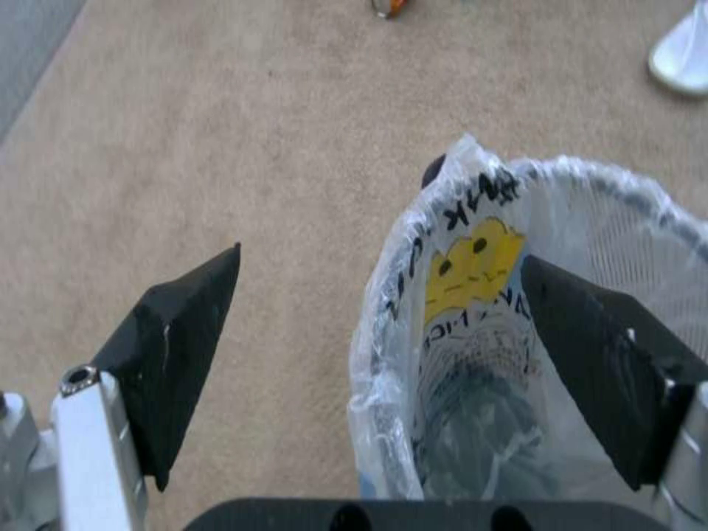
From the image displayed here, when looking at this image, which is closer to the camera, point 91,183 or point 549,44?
point 91,183

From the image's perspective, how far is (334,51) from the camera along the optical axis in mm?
675

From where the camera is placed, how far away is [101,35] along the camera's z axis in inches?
28.85

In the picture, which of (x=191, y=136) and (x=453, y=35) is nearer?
(x=191, y=136)

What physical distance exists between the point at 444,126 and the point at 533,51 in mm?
226

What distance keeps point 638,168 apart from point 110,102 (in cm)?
89.5

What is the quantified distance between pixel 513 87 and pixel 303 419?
0.534 m

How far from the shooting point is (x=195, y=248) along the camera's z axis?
520 mm

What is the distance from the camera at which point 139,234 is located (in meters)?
0.533

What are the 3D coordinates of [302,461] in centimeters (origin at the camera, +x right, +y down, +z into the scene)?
(-6.1, 16.5, 40.5)

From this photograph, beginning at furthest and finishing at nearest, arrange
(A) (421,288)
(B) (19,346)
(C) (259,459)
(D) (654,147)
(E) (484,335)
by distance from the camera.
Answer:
1. (D) (654,147)
2. (B) (19,346)
3. (C) (259,459)
4. (E) (484,335)
5. (A) (421,288)

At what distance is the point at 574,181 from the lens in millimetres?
234

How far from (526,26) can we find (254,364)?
66.8cm

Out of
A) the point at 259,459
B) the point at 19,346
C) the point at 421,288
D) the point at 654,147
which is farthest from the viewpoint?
the point at 654,147

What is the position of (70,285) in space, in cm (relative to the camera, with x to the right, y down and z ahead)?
(-40.8, 1.9, 50.4)

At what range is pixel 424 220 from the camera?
22.2 centimetres

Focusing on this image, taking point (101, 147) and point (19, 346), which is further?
point (101, 147)

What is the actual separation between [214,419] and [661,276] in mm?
436

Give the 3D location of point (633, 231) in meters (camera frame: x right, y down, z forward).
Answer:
(0.178, -0.017, 0.227)

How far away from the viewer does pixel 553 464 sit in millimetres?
375

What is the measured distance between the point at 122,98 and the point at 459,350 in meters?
0.677

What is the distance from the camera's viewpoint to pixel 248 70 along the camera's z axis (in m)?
0.666

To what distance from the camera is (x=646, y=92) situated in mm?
598
